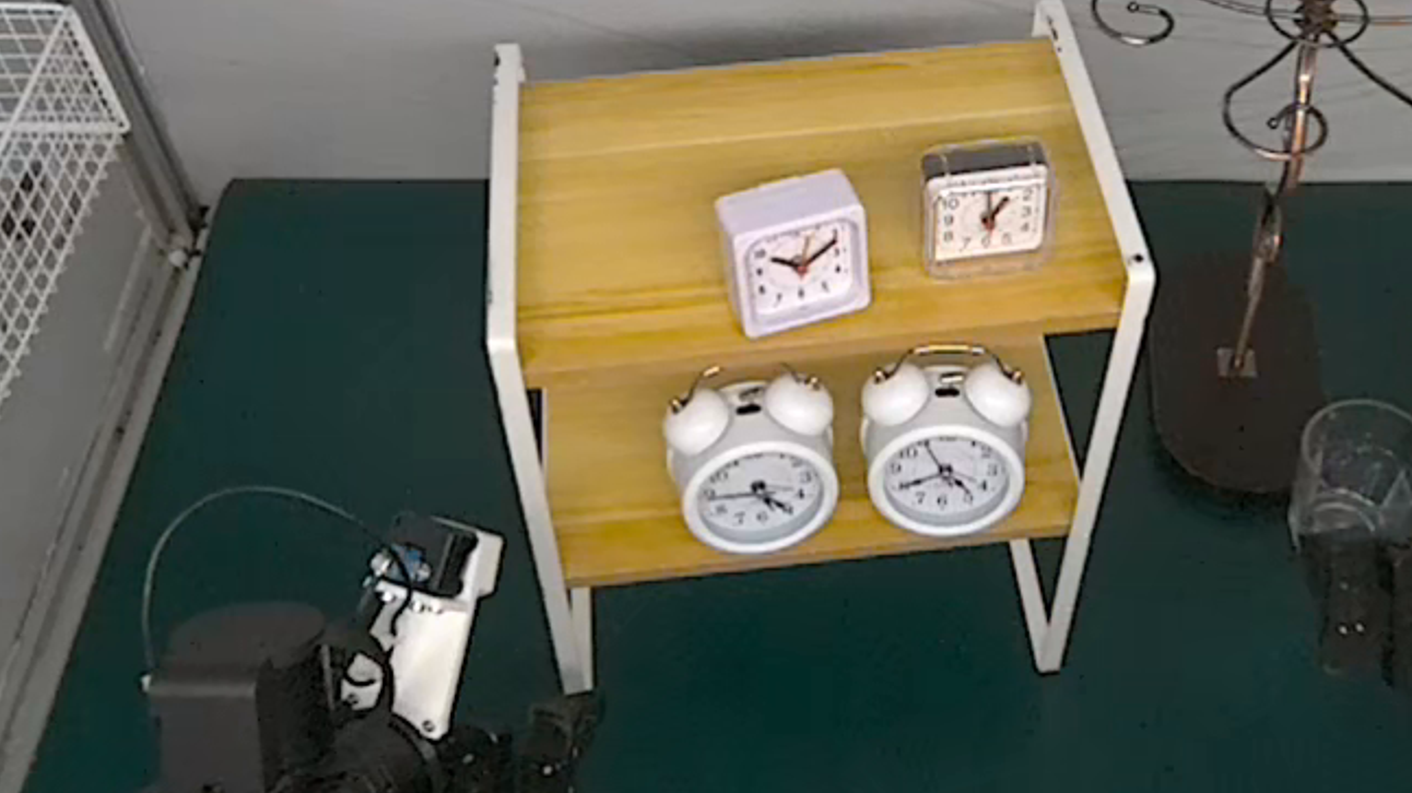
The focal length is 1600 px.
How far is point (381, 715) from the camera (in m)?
0.699
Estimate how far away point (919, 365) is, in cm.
80.0
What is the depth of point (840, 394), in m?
0.801
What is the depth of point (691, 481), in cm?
78.9
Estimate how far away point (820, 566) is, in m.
0.835
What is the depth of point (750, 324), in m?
0.708
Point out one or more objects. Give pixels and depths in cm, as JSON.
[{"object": "copper wire cup stand", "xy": [1236, 335], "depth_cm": 109.2}]
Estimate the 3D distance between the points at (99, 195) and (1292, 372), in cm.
74.8
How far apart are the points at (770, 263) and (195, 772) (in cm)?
30.1
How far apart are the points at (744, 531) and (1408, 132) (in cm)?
40.2
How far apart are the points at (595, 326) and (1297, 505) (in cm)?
52.6
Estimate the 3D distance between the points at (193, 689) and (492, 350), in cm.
18.3
